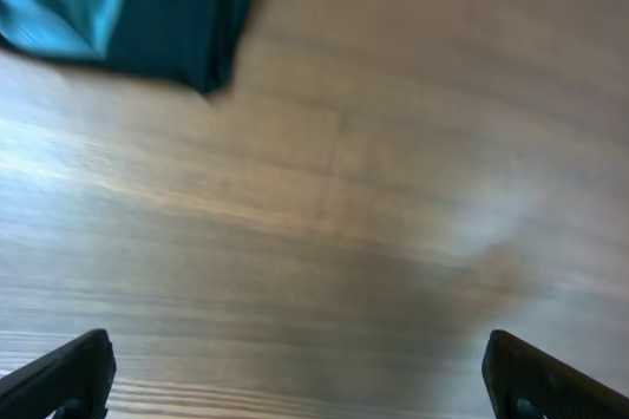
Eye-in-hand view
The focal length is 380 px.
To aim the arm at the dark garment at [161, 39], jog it 88 mm to the left and 65 mm up.
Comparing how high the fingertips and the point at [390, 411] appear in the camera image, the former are higher.
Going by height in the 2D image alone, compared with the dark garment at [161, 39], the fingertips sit lower.
